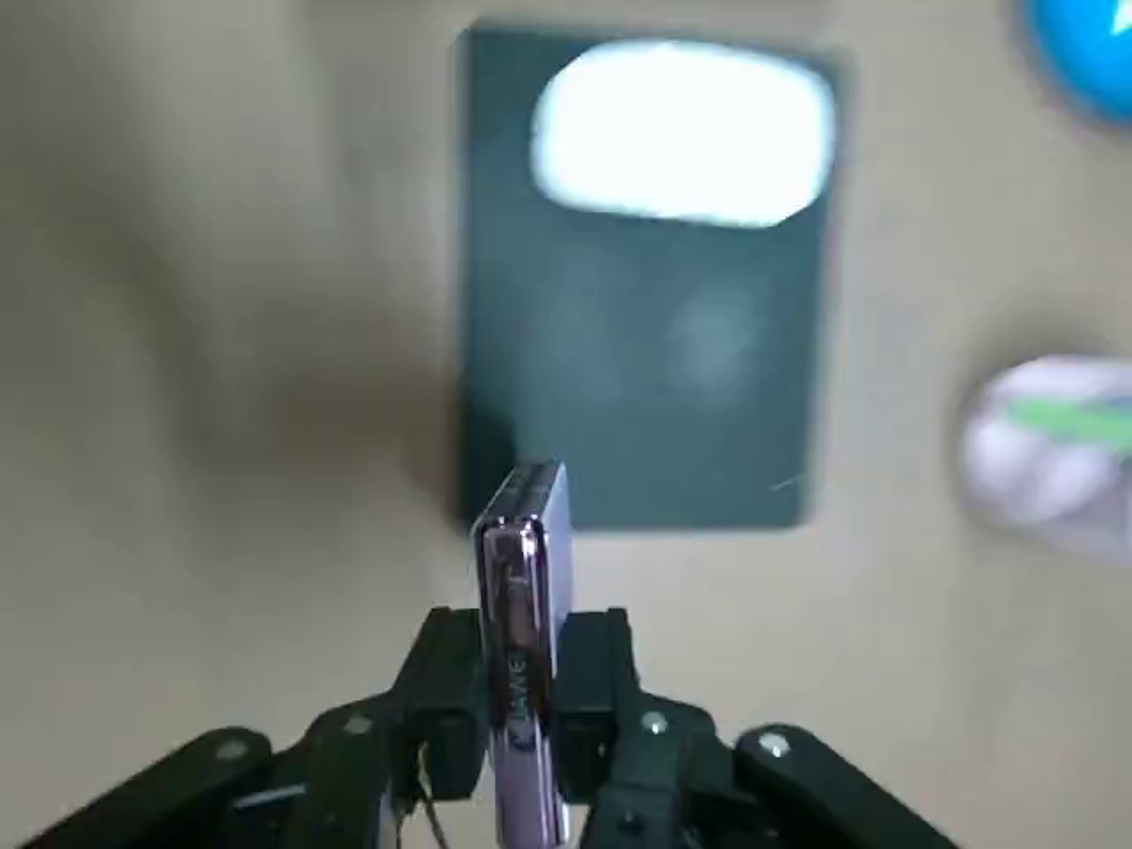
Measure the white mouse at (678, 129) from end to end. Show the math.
Real span ≈ 12.4 cm
Endpoints: (535, 114), (834, 147)
Apparent span = √((834 - 535)² + (147 - 114)²) = 301 px
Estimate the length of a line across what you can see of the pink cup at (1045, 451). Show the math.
Real span ≈ 8.6 cm
Endpoints: (1045, 358), (1045, 540)
Apparent span = 540 - 358 = 182 px
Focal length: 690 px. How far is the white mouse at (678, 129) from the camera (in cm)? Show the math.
Distance from the camera = focal length · real span / apparent span = 690 · 12.4 / 301 = 28.4 cm
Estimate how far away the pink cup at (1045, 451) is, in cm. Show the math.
Distance from the camera = focal length · real span / apparent span = 690 · 8.6 / 182 = 32.6 cm
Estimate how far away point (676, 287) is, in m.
0.282
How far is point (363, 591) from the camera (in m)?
0.286
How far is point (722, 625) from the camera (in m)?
0.310
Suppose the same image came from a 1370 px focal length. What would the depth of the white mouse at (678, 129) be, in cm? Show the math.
Distance from the camera = focal length · real span / apparent span = 1370 · 12.4 / 301 = 56.4 cm
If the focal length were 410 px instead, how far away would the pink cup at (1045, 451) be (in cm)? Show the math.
Distance from the camera = focal length · real span / apparent span = 410 · 8.6 / 182 = 19.4 cm
